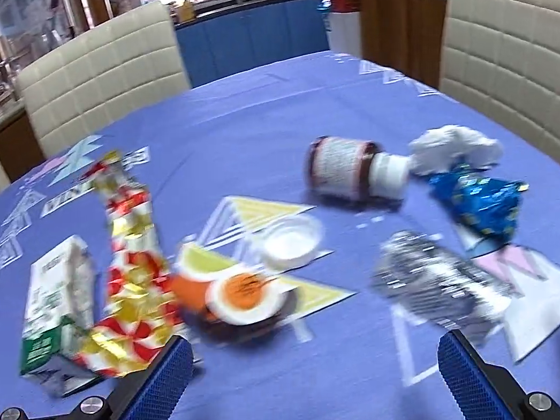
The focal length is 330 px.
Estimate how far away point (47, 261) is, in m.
0.189
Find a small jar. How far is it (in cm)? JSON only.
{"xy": [352, 169], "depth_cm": 21.4}
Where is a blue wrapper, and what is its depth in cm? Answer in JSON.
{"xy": [477, 201], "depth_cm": 19.5}
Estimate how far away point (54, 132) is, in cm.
54.4
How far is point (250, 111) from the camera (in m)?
0.392
